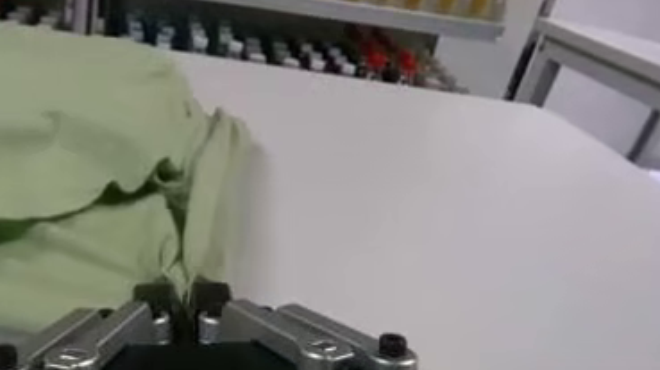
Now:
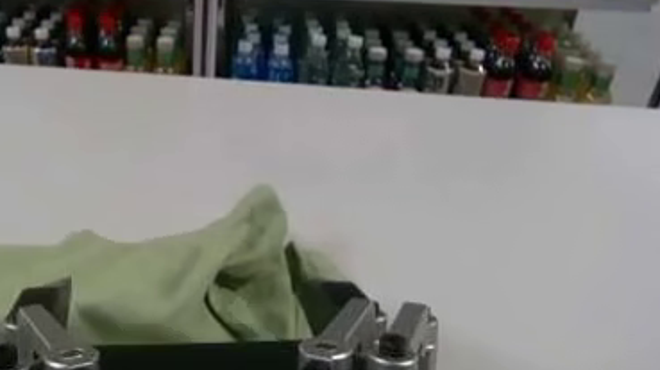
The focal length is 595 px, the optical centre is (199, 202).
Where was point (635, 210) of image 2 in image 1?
[474, 175]
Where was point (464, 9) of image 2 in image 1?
[338, 26]
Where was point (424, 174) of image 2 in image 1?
[280, 133]
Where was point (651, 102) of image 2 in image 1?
hidden
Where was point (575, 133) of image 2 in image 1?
[424, 111]
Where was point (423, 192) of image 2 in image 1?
[276, 147]
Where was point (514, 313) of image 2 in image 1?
[355, 255]
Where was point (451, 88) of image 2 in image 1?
hidden
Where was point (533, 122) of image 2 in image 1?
[388, 99]
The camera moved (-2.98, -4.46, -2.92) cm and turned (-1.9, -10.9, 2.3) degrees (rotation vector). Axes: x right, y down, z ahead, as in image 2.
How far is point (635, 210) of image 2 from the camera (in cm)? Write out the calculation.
Match in image 1: (474, 175)
Lens distortion: small
Without the rotation = (474, 175) rotated by (1.9, 10.9, -2.3) degrees = (626, 136)
Parallax in y = 136 - 210 = -74 px
Pixels from centre = 136 - 202 = -66 px
Depth = (focal length · move down - pixels from centre · move ahead) / parallax = (595 · (-4.46) - (-66) · (-2.92)) / (-74) = (-2653.7 - 192.72) / (-74) = -2846.42 / (-74) = 38.5 cm
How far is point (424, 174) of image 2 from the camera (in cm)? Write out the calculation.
Match in image 1: (280, 133)
Lens distortion: small
Without the rotation = (280, 133) rotated by (1.9, 10.9, -2.3) degrees = (397, 104)
Parallax in y = 104 - 174 = -70 px
Pixels from centre = 104 - 202 = -98 px
Depth = (focal length · move down - pixels from centre · move ahead) / parallax = (595 · (-4.46) - (-98) · (-2.92)) / (-70) = (-2653.7 - 286.16) / (-70) = -2939.86 / (-70) = 42.0 cm
